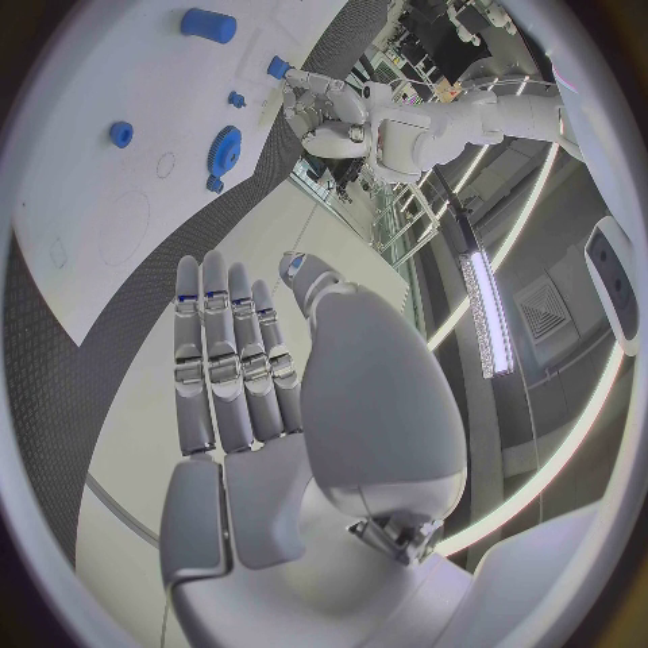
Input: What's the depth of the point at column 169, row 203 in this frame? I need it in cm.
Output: It's 15.7 centimetres away.
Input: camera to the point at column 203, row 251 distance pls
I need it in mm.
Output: Looks like 334 millimetres.
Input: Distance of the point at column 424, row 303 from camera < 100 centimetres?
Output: Nope.
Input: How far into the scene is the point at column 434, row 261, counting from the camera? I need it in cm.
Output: That's 234.9 centimetres.
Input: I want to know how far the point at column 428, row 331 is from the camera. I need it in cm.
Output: It's roughly 197.0 centimetres from the lens.
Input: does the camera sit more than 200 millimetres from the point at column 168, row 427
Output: Yep.
